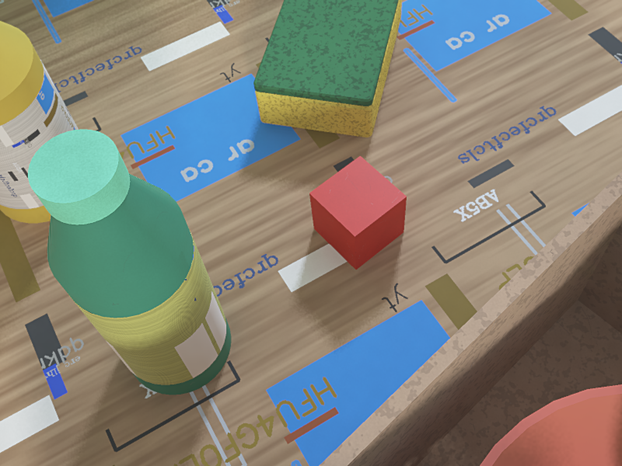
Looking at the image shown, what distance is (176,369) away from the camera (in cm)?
32.4

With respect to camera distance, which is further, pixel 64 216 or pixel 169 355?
pixel 169 355

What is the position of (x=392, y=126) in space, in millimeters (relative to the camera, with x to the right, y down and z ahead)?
(49, -64, 428)

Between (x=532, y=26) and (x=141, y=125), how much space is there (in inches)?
10.18

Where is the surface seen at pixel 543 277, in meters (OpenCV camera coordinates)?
(0.080, 0.015, 0.245)

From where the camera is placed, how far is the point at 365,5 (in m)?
0.43

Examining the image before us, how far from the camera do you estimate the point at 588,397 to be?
9.36 inches

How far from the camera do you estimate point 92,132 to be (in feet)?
0.79

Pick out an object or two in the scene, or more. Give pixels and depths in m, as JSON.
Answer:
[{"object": "bottle", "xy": [130, 263], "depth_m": 0.254}]

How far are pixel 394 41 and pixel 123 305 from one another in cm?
27.3

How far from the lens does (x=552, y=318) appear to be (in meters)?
0.33

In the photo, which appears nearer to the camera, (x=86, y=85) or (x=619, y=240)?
(x=619, y=240)

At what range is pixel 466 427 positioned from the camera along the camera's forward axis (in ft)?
1.08

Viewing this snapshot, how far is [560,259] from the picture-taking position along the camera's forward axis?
24.8cm

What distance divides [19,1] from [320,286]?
318mm

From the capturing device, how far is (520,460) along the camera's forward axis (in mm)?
230

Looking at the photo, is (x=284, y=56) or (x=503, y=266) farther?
(x=284, y=56)

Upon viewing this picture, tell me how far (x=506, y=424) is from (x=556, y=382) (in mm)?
32
